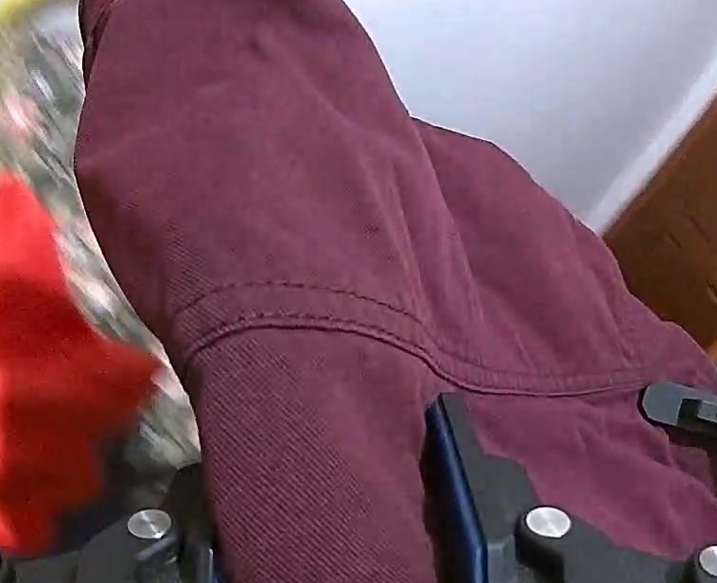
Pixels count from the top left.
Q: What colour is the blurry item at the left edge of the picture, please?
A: Bright red.
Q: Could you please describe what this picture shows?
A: A maroon piece of fabric with stitched seams fills most of the view between dark gripper parts, with a blurry red item at the left and a pale surface behind.
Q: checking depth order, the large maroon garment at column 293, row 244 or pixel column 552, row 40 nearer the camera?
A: large maroon garment at column 293, row 244
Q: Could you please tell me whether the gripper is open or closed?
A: It appears open.
